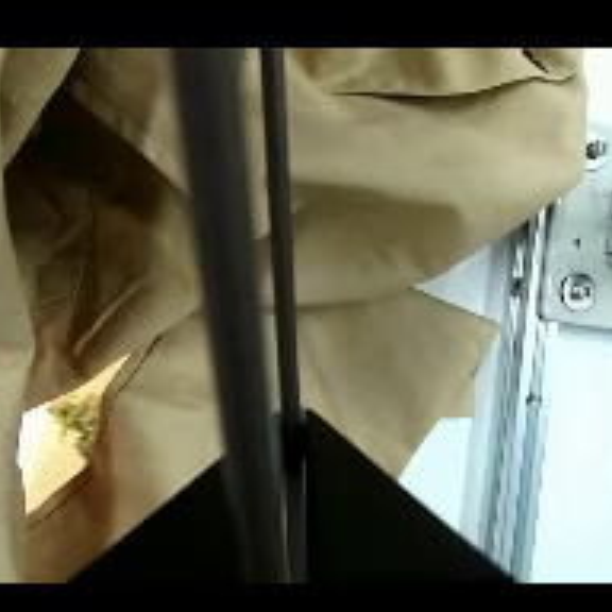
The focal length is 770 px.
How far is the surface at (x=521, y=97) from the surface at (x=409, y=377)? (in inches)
around 4.9 inches
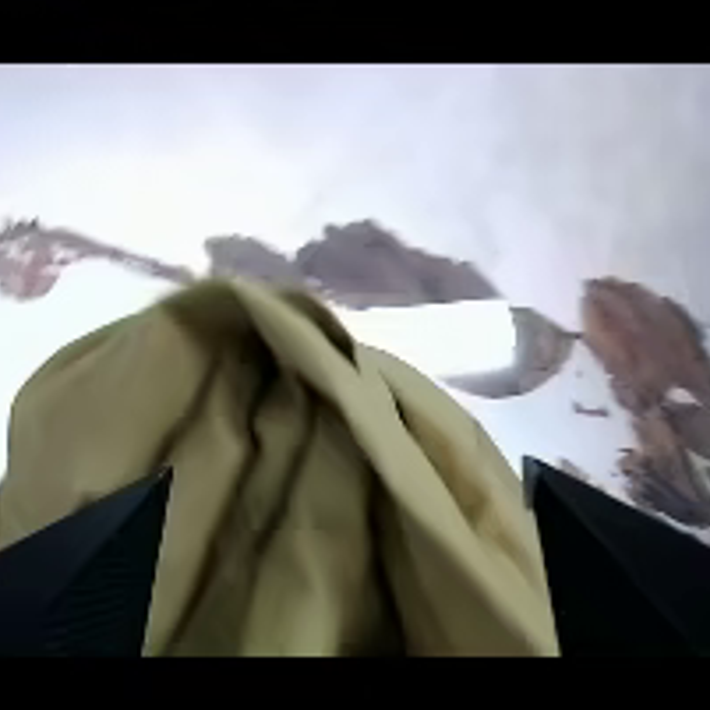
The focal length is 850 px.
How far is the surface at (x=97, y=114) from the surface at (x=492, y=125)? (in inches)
around 10.0 inches
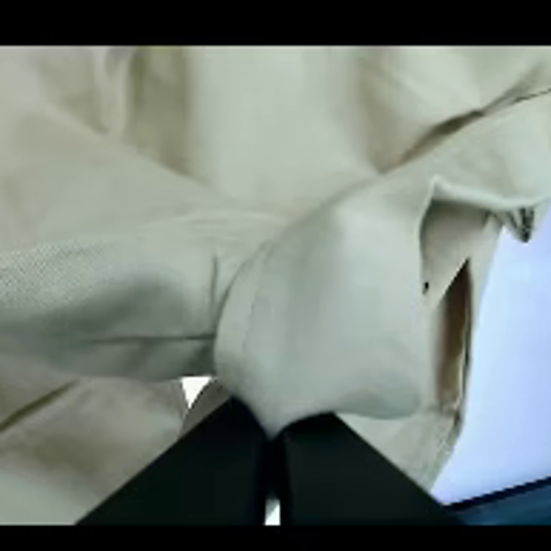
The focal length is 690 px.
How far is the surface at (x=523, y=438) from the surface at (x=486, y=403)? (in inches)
around 1.2 inches
